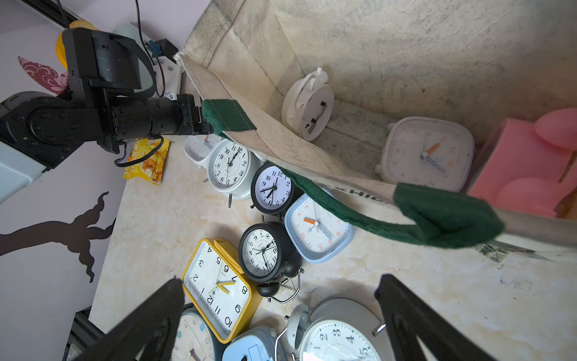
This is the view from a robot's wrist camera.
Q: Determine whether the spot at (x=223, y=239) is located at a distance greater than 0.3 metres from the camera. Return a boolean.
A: True
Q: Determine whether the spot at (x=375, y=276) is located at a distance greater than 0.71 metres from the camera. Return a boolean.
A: False
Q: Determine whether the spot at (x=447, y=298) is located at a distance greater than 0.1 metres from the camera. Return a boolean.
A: True
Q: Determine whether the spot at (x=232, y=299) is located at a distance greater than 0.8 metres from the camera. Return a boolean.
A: False
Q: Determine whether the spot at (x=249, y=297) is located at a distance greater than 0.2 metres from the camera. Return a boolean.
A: True
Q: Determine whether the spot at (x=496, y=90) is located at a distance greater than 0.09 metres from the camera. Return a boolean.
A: True
